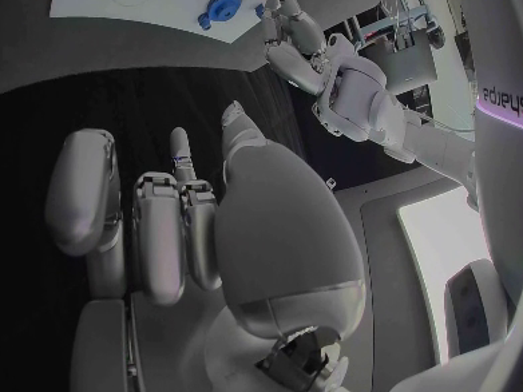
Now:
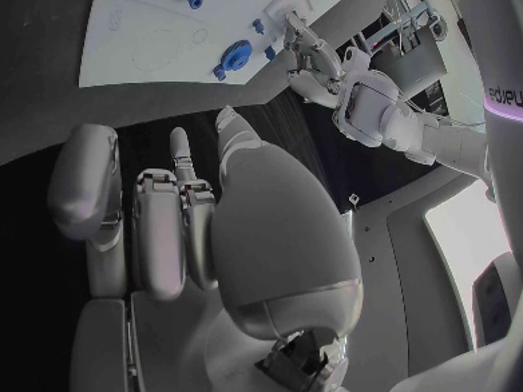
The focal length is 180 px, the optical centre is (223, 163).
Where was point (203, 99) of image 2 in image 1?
[186, 52]
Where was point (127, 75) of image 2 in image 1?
[103, 8]
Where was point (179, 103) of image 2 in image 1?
[159, 52]
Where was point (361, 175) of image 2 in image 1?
[340, 161]
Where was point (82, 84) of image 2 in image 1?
[53, 14]
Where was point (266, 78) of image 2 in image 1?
[254, 41]
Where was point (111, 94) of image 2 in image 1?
[85, 29]
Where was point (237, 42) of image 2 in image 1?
out of view
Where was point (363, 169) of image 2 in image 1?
[342, 155]
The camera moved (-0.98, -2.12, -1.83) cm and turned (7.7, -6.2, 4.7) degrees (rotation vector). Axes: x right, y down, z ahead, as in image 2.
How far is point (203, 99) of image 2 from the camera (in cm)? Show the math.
In image 1: (186, 52)
Lens distortion: too large to triangulate
Depth ~ 42.9 cm
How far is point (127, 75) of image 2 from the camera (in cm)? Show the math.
In image 1: (103, 8)
Lens distortion: too large to triangulate
Depth ~ 20.6 cm
